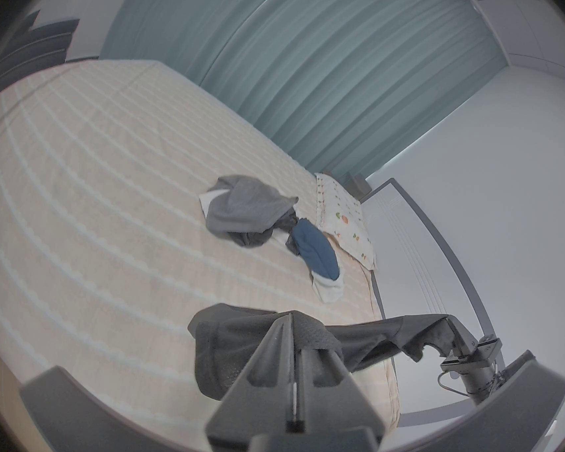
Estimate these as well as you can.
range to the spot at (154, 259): 278mm.
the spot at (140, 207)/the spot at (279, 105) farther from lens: The spot at (279, 105).
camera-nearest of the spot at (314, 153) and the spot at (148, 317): The spot at (148, 317).
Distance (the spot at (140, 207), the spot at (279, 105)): 1331mm.
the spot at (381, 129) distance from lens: 1241mm.
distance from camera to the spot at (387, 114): 1140mm.
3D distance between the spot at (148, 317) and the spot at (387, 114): 1808mm.
